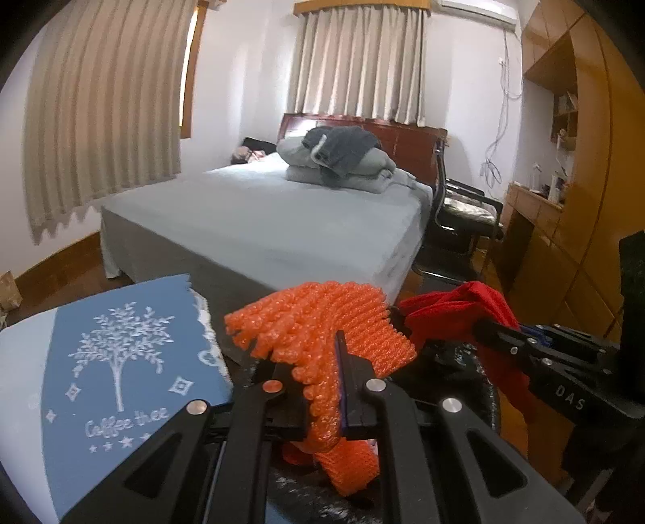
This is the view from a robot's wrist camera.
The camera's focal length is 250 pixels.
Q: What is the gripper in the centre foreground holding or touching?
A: It is holding a piece of bumpy orange netting.
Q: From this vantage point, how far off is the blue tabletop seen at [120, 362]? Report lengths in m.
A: 0.25
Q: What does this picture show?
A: It shows a bedroom with a grey-covered bed, closed curtains, a black chair and wooden cabinets, with black robot grippers in the foreground near a blue and white surface with a tree design.
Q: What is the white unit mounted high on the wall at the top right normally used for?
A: It is an air conditioner, used to cool the room.
